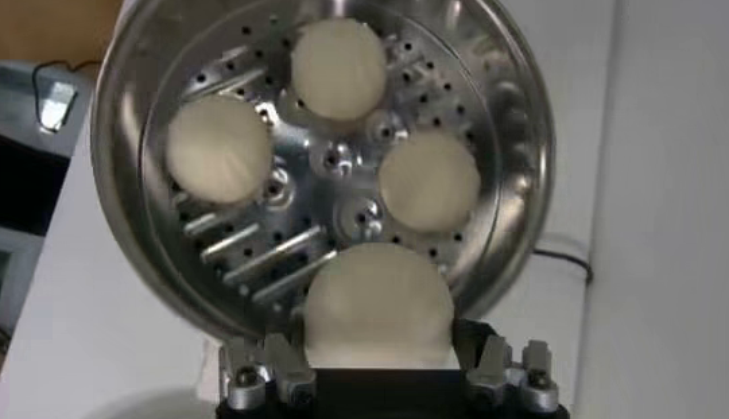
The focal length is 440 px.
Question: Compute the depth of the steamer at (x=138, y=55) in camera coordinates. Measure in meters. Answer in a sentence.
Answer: The steamer at (x=138, y=55) lies at roughly 0.291 m from the camera.

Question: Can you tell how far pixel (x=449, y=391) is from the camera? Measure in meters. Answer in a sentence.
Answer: In this image, the depth of pixel (x=449, y=391) is roughly 0.153 m.

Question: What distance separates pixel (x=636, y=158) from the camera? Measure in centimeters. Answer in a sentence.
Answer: The distance between the lens and pixel (x=636, y=158) is 50.4 cm.

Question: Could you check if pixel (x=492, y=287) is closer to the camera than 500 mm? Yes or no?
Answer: yes

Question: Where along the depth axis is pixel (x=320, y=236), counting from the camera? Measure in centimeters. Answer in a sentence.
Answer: The camera is separated from pixel (x=320, y=236) by 33.7 cm.

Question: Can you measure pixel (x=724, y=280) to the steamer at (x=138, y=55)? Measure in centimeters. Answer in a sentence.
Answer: The segment joining pixel (x=724, y=280) and the steamer at (x=138, y=55) has a length of 47.9 cm.

